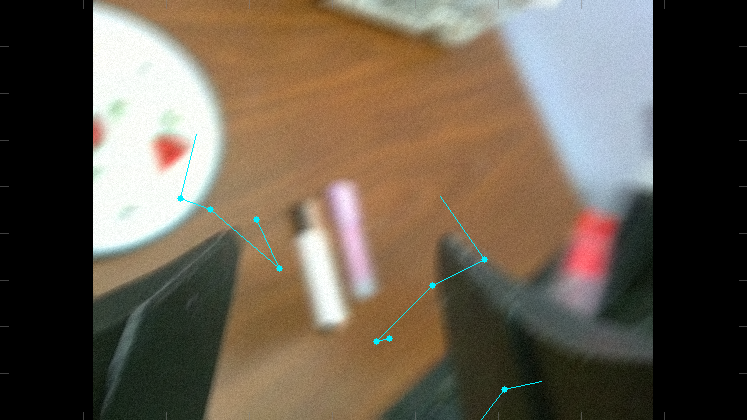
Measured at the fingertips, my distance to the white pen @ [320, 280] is 11 inches.
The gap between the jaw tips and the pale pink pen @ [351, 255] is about 12 inches.
